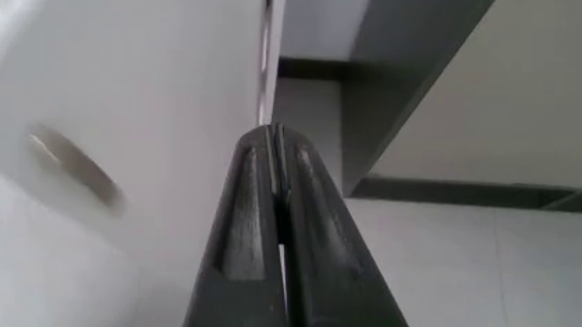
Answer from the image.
Does pixel 183,299 lie beyond 40 cm of the camera? Answer in JSON.
=> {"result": true}
Say whether pixel 0,247 is located less than 200 cm from the camera that shot this. Answer in JSON.
=> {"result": true}
Tell me how far it is between pixel 406,157 and pixel 503,178. Answer in centimeters. Answer in JSON.
=> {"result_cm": 22.6}
